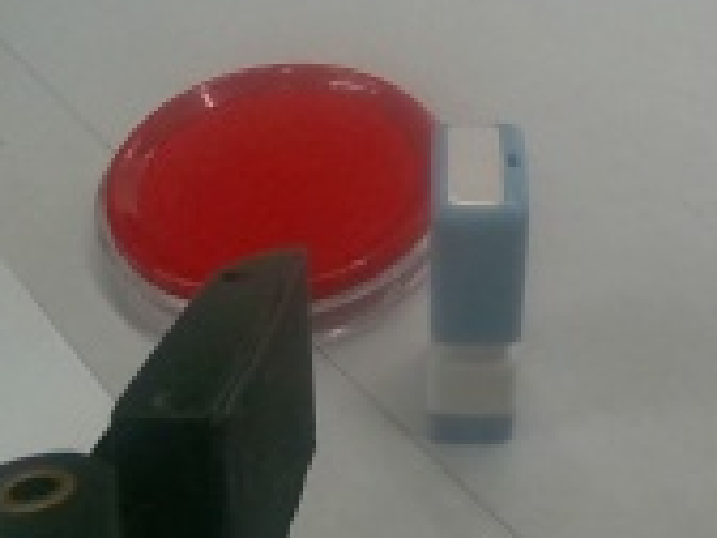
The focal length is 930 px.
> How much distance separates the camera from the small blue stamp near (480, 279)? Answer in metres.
0.140
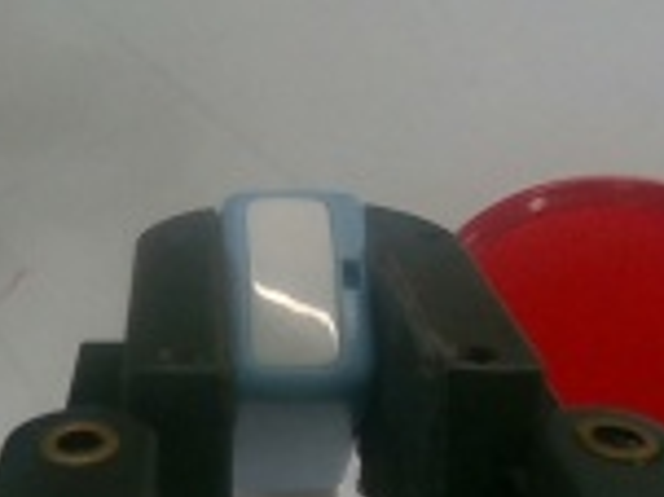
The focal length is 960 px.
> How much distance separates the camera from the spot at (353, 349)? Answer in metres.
0.081
